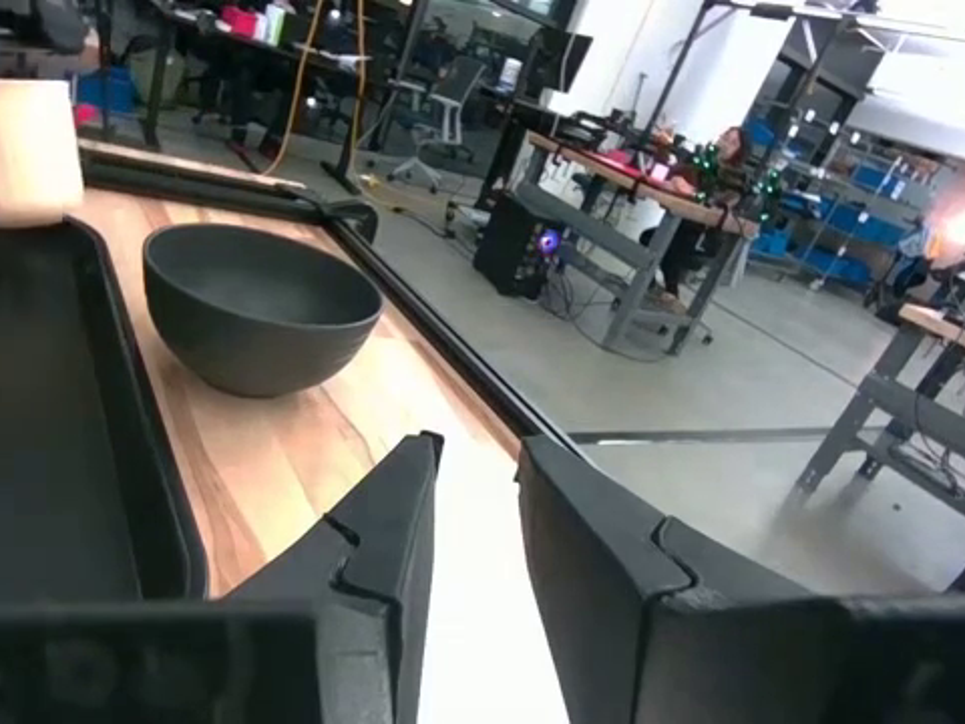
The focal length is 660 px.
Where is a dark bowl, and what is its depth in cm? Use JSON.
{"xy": [228, 320], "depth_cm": 34.4}
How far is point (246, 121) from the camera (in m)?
4.01
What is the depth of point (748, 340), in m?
4.19
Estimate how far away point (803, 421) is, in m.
3.18
